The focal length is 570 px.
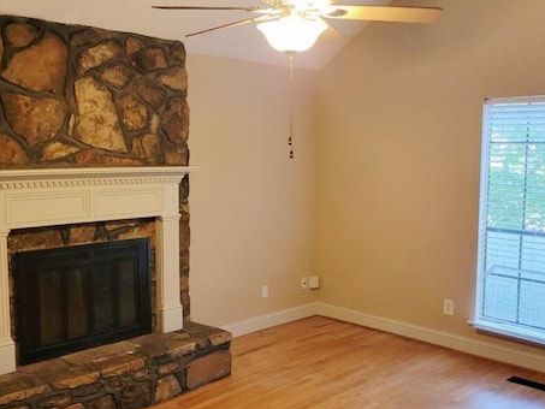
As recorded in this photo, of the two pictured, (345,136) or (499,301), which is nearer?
(499,301)

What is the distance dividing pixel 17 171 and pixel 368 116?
3.09m

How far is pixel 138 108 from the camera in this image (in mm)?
4024

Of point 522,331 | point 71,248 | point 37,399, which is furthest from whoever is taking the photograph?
point 522,331

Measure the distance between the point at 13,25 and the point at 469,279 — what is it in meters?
3.75

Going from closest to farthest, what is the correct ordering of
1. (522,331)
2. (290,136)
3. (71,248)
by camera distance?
(71,248), (522,331), (290,136)

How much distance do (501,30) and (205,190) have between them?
8.34ft

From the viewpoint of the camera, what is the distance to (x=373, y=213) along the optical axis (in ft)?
17.1

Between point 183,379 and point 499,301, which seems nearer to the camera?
point 183,379

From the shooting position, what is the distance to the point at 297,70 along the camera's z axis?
5.33 metres

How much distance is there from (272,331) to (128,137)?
2222mm

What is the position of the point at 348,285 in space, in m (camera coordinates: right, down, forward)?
(0.71, 0.77, 5.46)

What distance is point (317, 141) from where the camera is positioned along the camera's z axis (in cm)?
557

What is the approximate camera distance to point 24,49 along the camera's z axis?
3.40m

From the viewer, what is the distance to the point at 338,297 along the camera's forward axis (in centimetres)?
555

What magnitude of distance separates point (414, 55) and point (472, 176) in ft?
3.66

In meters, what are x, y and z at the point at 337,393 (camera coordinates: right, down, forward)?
(0.43, 1.25, 3.83)

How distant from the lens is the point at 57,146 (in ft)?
11.8

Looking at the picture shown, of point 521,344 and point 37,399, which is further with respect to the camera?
point 521,344

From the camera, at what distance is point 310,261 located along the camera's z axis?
223 inches

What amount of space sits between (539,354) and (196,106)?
3.15 metres

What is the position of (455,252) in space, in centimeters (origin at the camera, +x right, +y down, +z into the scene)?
(147, 38, 470)

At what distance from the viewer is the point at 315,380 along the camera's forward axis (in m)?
4.05
